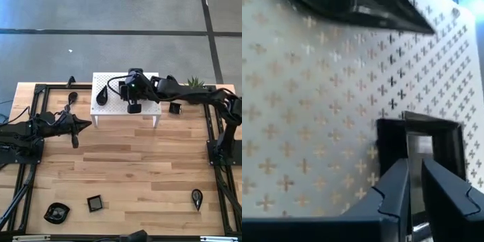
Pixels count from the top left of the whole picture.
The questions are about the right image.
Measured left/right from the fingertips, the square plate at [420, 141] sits 5 mm to the right.
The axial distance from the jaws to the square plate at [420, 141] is 32 mm.
